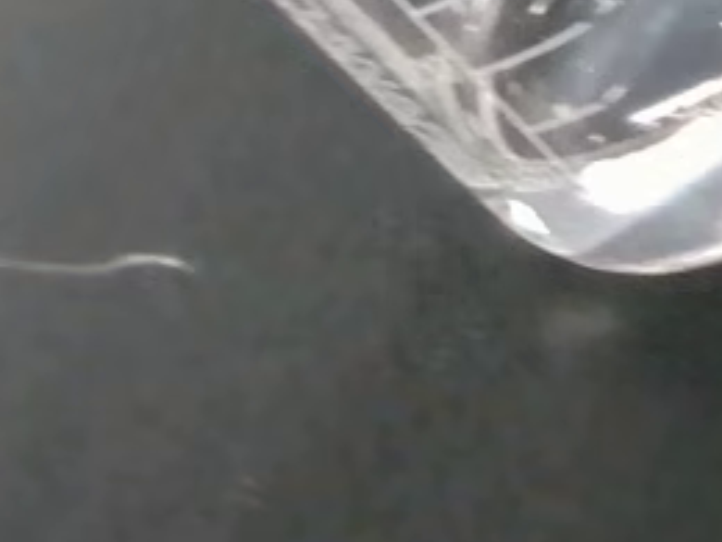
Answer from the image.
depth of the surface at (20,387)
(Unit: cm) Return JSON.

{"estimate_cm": 26.1}

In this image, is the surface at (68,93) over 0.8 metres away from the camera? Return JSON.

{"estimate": false}

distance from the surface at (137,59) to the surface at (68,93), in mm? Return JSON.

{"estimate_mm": 19}

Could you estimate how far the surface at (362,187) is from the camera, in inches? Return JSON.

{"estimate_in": 9.1}

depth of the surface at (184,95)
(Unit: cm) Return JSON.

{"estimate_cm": 28.1}

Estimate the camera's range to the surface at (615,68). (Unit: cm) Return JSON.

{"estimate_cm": 16.4}

